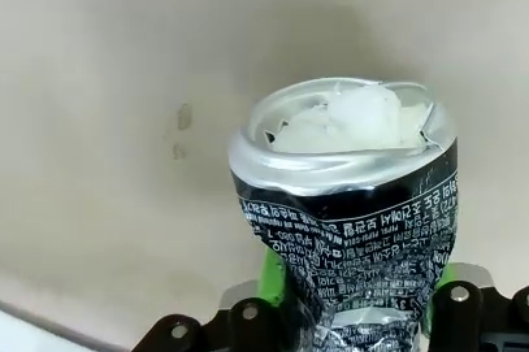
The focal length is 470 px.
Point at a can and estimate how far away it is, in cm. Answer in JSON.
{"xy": [360, 225], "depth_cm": 10.7}
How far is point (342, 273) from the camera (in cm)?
11.3
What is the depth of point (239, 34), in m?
0.155
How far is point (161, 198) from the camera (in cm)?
18.2
